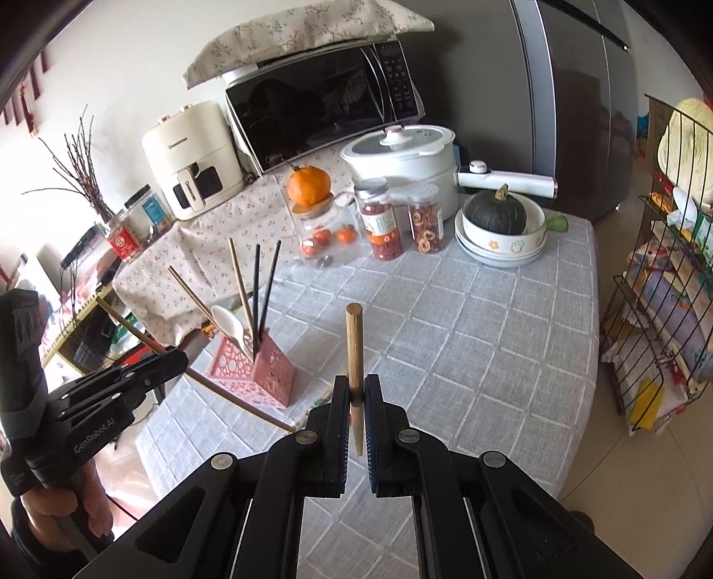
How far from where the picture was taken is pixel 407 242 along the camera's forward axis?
523 mm

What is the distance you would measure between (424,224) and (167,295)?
725mm

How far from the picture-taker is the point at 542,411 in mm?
261

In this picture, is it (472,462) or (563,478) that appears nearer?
(472,462)

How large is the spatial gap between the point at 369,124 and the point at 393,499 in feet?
2.518

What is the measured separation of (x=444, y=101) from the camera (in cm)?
63.8

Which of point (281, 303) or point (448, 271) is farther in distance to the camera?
point (281, 303)

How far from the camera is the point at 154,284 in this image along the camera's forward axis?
0.642 m

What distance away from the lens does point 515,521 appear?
4.1cm

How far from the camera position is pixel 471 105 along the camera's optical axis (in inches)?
22.28

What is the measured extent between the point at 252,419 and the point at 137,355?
2.540 feet

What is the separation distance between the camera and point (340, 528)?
0.790 feet

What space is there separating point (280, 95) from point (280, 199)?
0.282 m

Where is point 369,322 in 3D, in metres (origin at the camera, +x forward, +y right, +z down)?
(0.424, 0.018, 0.014)

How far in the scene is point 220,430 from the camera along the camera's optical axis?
1.188 ft

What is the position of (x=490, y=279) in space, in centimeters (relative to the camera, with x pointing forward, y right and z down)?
(41.1, 21.6, -5.6)

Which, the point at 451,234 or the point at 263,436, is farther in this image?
the point at 451,234

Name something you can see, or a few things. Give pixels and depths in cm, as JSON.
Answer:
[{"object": "grey checked desk", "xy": [468, 339], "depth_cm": 35.7}, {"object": "pink holder", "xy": [268, 370], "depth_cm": 32.7}]
